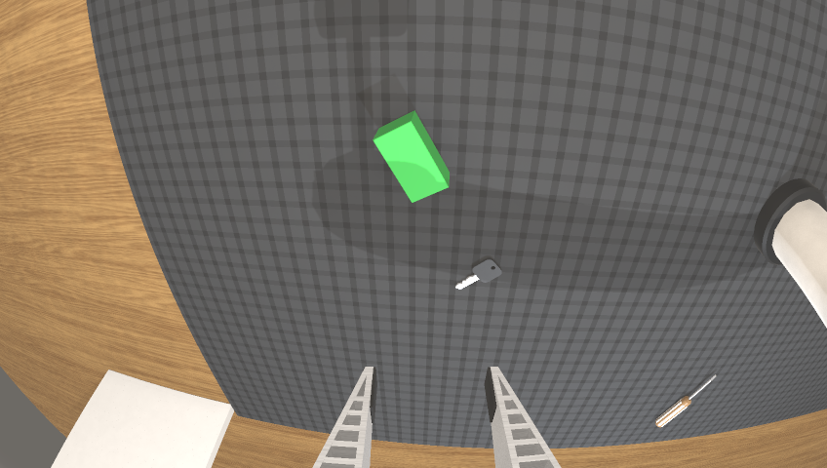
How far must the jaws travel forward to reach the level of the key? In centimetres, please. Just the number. 19
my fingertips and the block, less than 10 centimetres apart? no
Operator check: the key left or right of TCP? right
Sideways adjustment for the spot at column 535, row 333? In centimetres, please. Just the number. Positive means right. +12
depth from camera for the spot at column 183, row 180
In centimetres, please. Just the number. 34
